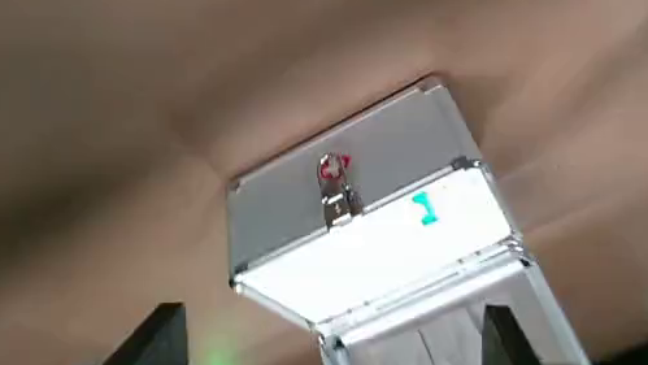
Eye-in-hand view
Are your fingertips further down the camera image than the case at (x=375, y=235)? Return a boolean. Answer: True.
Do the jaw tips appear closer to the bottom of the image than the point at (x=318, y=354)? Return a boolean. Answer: False.
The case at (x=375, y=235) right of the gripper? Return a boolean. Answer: True
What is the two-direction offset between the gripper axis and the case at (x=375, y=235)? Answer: The gripper should go 13 millimeters to the right and 64 millimeters down.
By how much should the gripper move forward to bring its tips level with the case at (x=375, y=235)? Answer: 288 millimeters along the approach axis.
